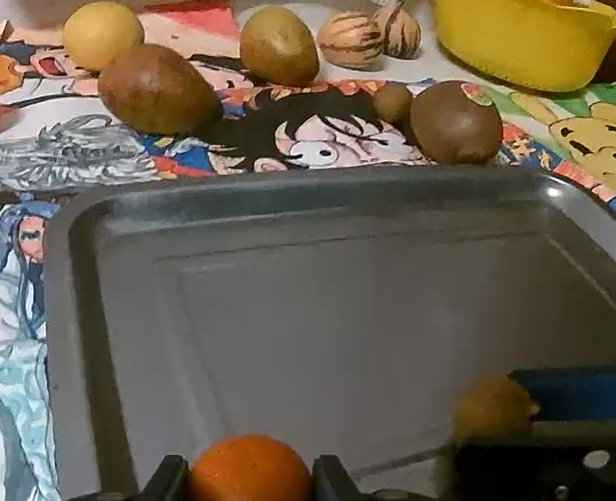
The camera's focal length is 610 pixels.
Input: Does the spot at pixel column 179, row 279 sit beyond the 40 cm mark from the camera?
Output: No
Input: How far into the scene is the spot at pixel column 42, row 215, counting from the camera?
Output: 25.8 cm
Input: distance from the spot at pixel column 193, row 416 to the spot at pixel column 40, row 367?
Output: 6.0 cm
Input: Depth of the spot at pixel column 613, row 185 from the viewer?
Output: 40.9 cm
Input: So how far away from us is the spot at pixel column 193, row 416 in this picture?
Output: 19.1 cm
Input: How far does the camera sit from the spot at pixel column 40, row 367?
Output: 19.8 cm
